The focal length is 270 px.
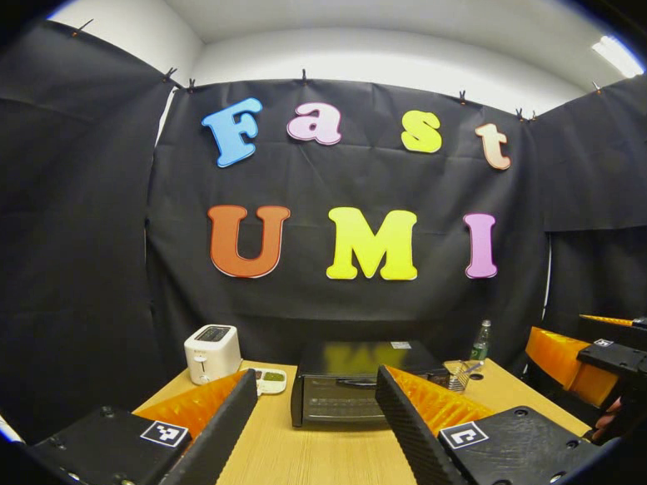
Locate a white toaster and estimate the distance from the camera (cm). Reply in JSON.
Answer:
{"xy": [211, 353], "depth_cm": 57.0}

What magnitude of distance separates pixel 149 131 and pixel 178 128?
5.71 inches

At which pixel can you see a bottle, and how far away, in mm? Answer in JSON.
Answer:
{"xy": [480, 341], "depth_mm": 674}

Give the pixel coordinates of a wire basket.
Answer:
(460, 374)

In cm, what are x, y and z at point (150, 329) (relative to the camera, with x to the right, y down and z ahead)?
(-62.5, 34.2, 76.0)

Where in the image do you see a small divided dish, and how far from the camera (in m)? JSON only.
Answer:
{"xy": [269, 379], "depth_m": 0.633}

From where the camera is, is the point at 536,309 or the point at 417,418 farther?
the point at 536,309

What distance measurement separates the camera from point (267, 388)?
584mm

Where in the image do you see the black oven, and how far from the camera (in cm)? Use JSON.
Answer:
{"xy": [343, 384], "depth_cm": 41.8}

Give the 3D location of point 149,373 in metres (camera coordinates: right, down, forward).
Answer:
(-0.640, 0.531, 0.701)

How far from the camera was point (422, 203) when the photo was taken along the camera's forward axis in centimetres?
97.0

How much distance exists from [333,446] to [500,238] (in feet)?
3.237

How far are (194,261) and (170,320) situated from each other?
0.920 ft

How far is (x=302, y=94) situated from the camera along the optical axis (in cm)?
96.1

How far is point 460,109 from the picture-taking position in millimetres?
1007

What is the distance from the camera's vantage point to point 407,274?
925 millimetres

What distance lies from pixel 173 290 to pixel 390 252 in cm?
81.6

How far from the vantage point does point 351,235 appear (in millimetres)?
939

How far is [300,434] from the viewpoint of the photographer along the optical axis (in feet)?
1.359

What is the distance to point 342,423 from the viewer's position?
0.429 meters

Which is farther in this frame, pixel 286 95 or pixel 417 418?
pixel 286 95
